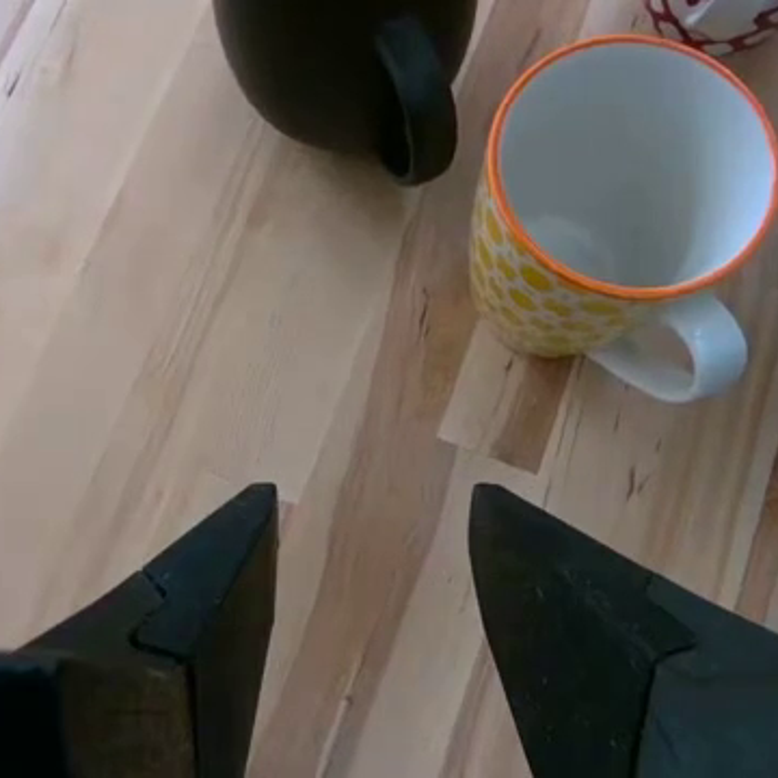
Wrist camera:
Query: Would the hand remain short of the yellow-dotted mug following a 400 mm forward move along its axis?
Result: no
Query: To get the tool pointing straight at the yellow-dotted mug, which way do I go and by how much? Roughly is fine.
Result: 106 mm right and 40 mm up
